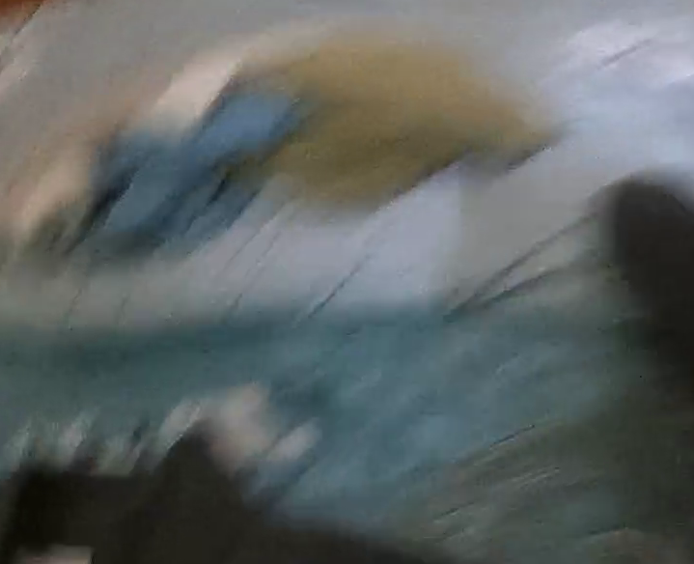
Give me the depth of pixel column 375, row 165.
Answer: approx. 0.361 metres
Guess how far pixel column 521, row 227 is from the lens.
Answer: approx. 0.336 metres
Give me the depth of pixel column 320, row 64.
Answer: approx. 0.413 metres
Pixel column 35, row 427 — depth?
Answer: approx. 0.376 metres
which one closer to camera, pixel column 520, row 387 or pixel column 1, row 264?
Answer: pixel column 520, row 387
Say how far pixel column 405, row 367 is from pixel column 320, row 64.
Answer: approx. 0.233 metres
